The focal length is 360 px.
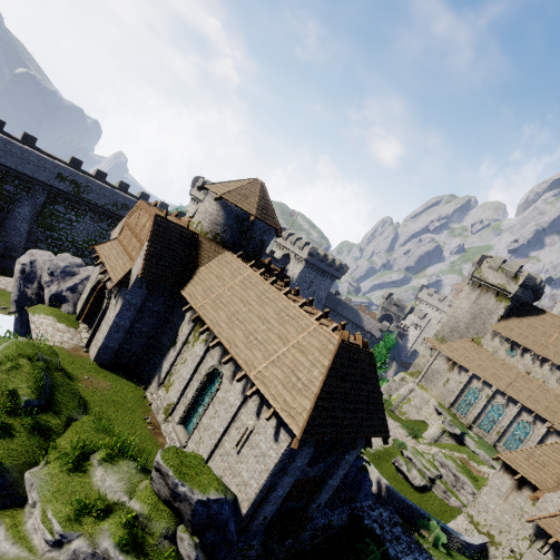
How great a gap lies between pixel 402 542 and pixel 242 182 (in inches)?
961

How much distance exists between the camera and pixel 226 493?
42.7ft

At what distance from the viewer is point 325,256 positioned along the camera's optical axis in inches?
2528

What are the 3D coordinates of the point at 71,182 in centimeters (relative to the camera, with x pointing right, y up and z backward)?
(-2361, 1102, -4066)

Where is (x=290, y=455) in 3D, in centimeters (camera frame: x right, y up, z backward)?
(39, -688, -1365)

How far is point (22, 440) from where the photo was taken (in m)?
12.9

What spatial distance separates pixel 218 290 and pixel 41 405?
9.56m

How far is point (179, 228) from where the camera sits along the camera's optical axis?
21557 mm

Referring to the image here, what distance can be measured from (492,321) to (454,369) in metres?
8.48

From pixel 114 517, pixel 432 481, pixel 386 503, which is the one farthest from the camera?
pixel 432 481

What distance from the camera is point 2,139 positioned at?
3586cm

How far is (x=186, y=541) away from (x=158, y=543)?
900 mm

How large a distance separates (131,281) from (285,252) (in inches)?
1938

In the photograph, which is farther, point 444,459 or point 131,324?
point 444,459

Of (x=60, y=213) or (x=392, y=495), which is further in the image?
(x=60, y=213)

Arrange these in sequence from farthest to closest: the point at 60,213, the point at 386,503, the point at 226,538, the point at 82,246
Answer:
the point at 82,246 > the point at 60,213 > the point at 386,503 > the point at 226,538

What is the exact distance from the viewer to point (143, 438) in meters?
16.9

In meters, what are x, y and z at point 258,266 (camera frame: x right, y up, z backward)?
(-1.44, 0.86, -24.15)

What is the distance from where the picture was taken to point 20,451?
40.9 ft

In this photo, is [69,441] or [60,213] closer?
[69,441]

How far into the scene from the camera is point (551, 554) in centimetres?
2030

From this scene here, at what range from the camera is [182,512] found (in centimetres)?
1205

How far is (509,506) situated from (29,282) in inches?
1455
